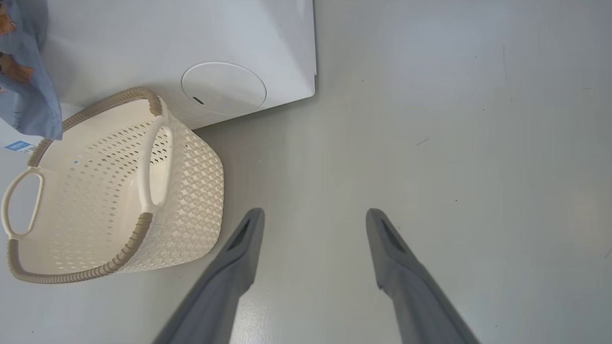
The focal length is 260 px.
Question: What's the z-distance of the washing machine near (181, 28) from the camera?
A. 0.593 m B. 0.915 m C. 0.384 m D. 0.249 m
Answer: D

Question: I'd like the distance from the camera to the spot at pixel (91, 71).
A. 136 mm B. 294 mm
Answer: B

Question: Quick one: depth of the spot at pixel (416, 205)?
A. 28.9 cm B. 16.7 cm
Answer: A

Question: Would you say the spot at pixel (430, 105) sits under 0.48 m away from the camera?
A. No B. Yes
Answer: B

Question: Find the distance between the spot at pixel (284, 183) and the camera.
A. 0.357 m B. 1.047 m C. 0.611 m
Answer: A

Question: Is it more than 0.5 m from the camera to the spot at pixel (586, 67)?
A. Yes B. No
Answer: B

